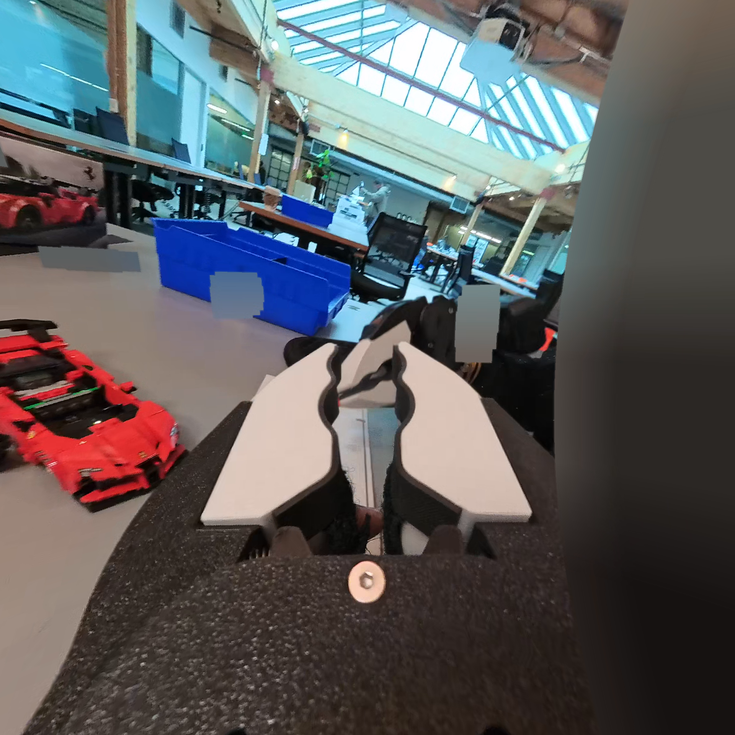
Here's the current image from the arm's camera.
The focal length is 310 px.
Weighing point (115, 107) against point (3, 303) for camera distance, the nearer is point (3, 303).
Weighing point (253, 16) against point (74, 25) for camera distance, the nearer is point (74, 25).
Weighing point (422, 327) against point (2, 579) for camera distance, the nearer is point (2, 579).
Measured from the camera, point (461, 30) is 3.20 m away.
Point (2, 579) and point (115, 107) are 5.19 m apart.
Taking depth into account, point (461, 30) and point (253, 16) are 3.77 m apart.
